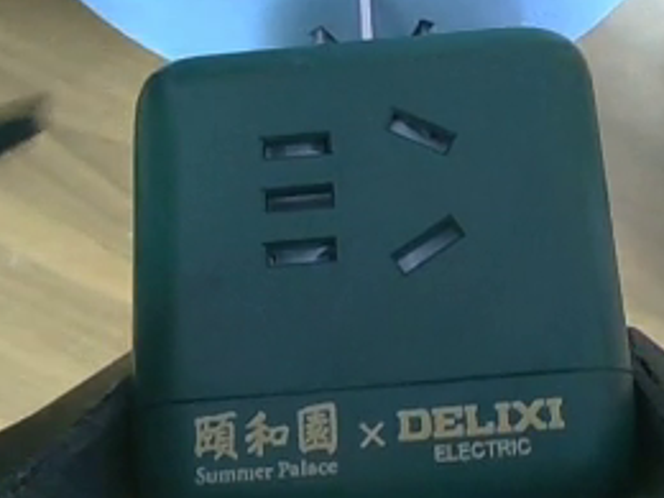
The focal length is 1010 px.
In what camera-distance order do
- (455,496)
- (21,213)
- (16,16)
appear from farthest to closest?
(21,213) > (16,16) > (455,496)

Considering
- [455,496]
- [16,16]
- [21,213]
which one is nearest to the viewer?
[455,496]

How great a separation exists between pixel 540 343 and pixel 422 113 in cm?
2.9

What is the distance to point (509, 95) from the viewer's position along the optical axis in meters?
0.115

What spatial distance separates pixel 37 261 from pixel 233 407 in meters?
0.156

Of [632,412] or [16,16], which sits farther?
[16,16]

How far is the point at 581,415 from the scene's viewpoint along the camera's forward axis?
0.106 metres

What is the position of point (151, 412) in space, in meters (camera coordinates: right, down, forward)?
(-0.019, 0.018, 0.113)

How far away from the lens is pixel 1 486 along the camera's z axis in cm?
9.3

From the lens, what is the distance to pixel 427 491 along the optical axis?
0.106 m

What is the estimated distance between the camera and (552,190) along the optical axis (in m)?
0.112

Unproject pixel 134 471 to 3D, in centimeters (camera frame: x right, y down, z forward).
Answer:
(-2.2, 2.5, 11.8)

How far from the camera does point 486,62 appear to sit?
0.381 feet

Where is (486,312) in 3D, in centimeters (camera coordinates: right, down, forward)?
(1.7, 0.7, 10.9)

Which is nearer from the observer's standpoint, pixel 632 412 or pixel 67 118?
pixel 632 412

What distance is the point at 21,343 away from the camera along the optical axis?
27.7 centimetres

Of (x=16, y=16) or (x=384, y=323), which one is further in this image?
(x=16, y=16)

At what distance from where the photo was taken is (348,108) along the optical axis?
0.383ft

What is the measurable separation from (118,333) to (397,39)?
16.9cm

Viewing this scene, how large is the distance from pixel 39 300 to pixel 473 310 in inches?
7.01

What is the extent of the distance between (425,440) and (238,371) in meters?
0.021

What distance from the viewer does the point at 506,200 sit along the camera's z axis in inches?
4.42

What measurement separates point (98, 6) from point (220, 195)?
54mm
